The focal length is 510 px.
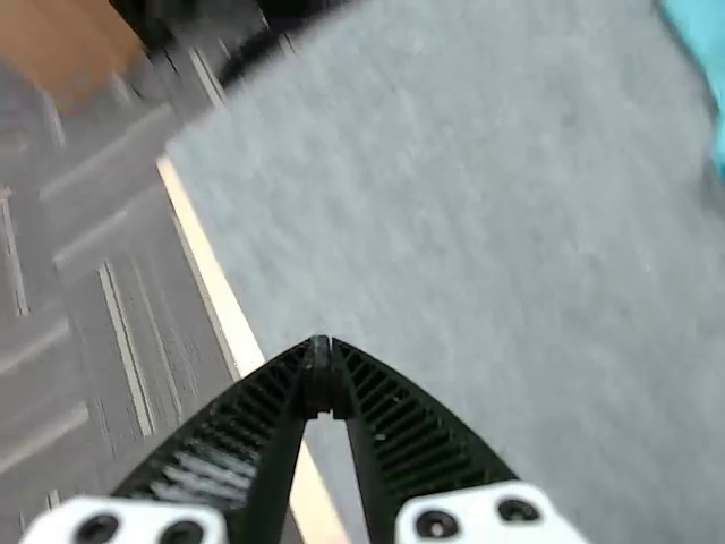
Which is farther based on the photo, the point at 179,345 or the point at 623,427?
the point at 179,345

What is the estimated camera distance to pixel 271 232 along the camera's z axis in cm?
37.5

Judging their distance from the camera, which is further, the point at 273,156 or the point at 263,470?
the point at 273,156

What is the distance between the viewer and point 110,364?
110.7cm

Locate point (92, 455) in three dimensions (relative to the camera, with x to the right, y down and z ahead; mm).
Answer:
(-519, 380, 1045)

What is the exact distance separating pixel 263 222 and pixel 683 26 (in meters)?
0.301

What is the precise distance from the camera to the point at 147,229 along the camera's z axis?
1204mm

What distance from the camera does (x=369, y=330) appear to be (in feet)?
1.035

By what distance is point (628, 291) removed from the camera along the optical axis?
268 millimetres

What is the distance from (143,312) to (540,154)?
1000 mm

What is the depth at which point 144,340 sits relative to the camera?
43.15 inches

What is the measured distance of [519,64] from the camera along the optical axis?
344 mm

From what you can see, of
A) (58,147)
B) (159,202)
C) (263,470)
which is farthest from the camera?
(58,147)

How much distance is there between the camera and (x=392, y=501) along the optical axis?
8.0 centimetres

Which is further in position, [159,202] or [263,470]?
[159,202]

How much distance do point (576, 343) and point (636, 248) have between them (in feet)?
0.199

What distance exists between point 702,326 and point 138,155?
1.300 meters

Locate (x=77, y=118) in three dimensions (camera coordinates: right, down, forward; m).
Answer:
(-0.754, -0.413, 1.436)

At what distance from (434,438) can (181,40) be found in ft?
4.990

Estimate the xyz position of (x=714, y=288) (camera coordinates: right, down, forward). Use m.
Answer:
(0.181, 0.011, 0.256)

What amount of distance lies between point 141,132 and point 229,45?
316mm

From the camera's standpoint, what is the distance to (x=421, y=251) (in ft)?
1.055

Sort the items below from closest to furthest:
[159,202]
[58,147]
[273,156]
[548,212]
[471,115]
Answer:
[548,212]
[471,115]
[273,156]
[159,202]
[58,147]
